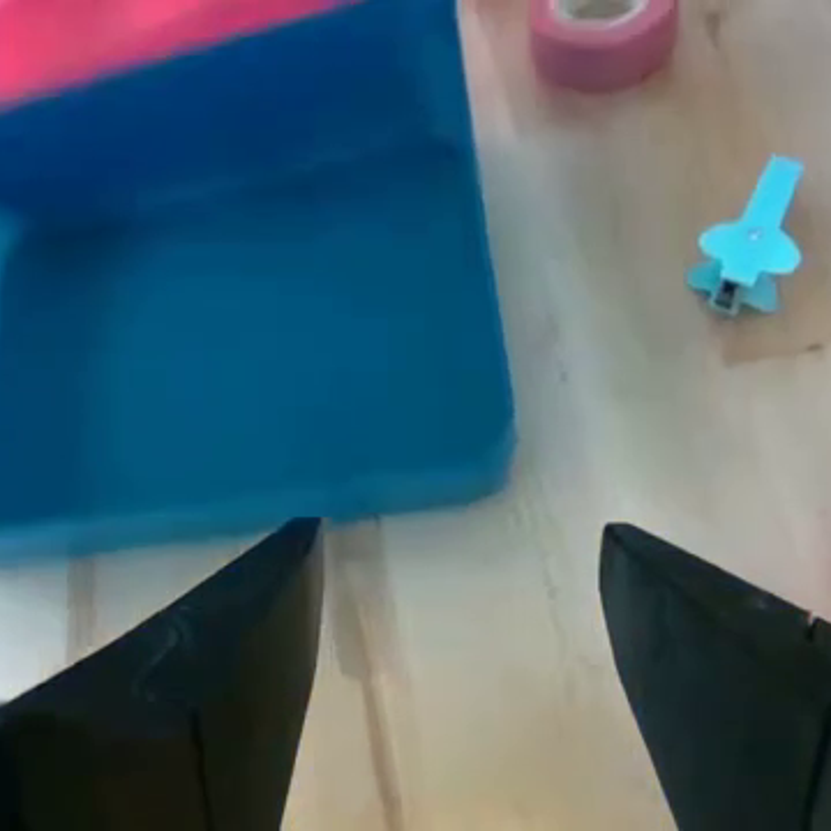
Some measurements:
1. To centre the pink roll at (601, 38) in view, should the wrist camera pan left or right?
right
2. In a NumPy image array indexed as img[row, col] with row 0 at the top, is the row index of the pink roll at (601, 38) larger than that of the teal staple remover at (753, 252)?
no
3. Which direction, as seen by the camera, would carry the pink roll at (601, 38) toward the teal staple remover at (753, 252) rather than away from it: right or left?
right
